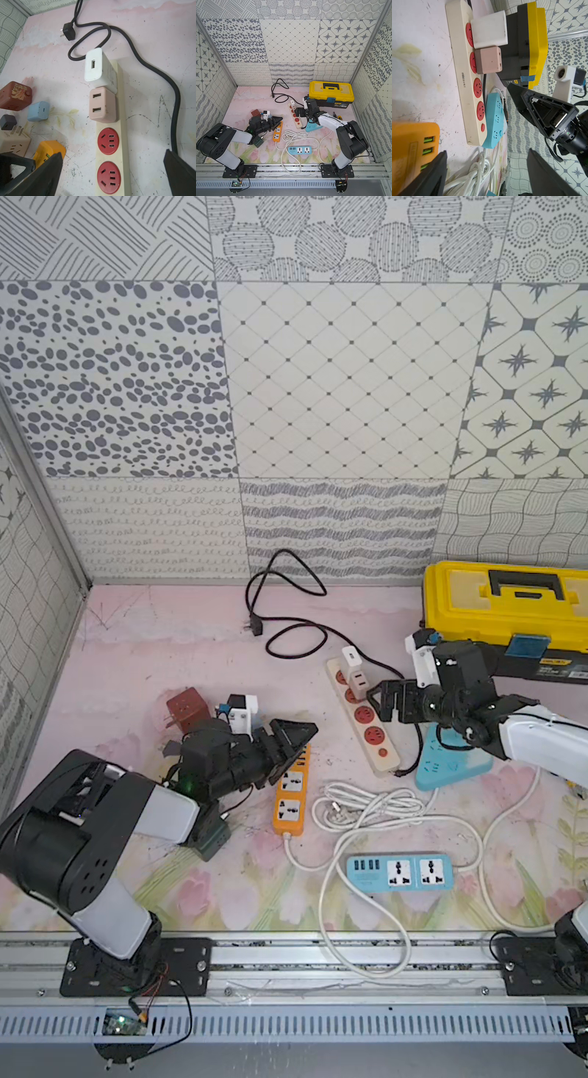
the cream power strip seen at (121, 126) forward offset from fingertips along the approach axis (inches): 2.8
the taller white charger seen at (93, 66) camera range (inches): 5.9
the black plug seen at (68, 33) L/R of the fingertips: left
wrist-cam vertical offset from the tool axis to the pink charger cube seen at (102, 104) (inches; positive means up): +0.6
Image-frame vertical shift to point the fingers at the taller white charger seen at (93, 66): up
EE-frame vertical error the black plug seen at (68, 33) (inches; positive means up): +3.9
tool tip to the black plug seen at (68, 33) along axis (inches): 11.2
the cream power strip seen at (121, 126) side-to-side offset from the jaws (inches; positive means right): +0.6
